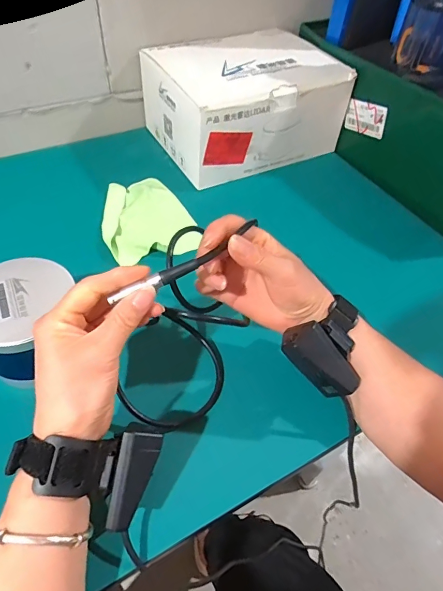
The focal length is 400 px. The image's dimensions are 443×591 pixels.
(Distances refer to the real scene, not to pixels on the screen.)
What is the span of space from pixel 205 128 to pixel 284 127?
136mm

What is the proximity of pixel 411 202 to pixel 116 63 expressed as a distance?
50.4 cm

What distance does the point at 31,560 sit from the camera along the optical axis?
9.86 inches

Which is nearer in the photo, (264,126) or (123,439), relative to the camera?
(123,439)

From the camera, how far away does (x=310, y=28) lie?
66.9 centimetres

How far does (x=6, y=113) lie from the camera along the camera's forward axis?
590 millimetres

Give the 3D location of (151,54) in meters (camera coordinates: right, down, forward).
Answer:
(-0.104, -0.358, 0.596)

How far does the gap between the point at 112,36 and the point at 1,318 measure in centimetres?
47.4

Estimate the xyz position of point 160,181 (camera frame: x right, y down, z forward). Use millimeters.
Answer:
(-92, -172, 606)

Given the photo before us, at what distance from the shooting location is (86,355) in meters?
0.276

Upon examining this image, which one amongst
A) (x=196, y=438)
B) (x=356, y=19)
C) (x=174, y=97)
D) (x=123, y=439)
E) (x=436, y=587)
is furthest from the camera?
(x=436, y=587)

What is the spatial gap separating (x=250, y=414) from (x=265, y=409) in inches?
0.60

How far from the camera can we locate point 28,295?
36.0 cm

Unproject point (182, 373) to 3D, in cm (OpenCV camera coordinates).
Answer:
(-4.0, 8.0, 41.0)

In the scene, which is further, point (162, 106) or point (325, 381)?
point (162, 106)

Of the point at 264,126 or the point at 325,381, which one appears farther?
the point at 264,126

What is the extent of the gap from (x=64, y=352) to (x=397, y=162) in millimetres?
558

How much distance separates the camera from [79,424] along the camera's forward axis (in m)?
0.267

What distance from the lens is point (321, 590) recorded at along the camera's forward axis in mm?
489

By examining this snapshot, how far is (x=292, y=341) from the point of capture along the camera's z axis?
32.1 centimetres

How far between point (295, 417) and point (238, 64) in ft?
1.649

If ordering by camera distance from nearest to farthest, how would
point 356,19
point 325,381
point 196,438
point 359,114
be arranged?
point 325,381 < point 196,438 < point 359,114 < point 356,19

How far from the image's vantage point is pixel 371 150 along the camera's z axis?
641 millimetres
